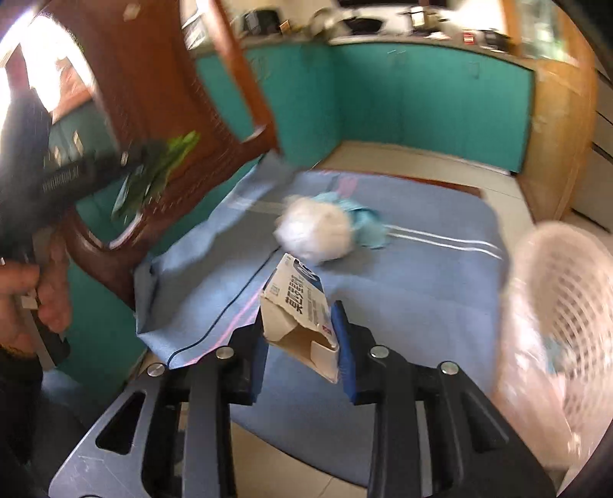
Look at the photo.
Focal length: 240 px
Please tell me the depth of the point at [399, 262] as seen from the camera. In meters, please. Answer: 0.25 meters
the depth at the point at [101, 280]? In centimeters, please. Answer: 21 centimeters
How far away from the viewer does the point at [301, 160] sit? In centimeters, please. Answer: 117 centimeters
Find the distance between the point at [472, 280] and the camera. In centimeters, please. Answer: 20 centimeters
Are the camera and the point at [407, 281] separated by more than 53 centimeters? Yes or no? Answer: no
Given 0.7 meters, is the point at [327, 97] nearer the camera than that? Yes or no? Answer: no
